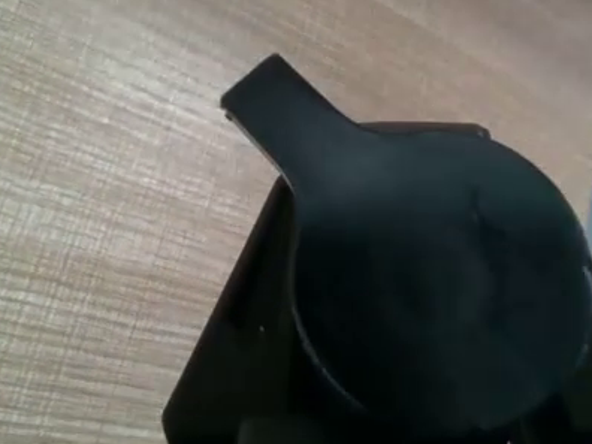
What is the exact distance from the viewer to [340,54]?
199 mm

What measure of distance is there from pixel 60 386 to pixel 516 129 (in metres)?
0.23

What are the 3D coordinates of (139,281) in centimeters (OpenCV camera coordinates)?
(-5.4, 2.1, 17.9)

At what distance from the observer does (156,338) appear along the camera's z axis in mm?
181

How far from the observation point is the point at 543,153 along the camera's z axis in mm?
247

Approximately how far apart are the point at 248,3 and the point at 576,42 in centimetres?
18.3

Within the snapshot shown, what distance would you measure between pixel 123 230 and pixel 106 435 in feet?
0.23

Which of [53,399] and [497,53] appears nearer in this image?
[53,399]

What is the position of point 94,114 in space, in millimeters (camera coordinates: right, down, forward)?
(-67, -37, 170)

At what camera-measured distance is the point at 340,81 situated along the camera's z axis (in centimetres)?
20.1

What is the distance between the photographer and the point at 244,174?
7.49 inches

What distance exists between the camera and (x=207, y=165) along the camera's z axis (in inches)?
7.29

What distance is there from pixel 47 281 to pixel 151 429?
0.209 feet

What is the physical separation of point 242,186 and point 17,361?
93 mm

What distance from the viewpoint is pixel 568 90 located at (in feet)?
0.82

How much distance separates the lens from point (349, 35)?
7.89 inches

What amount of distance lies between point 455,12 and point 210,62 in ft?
0.39

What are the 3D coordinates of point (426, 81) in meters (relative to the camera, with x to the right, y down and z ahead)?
(0.060, -0.064, 0.216)

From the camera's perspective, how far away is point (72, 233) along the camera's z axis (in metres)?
0.17
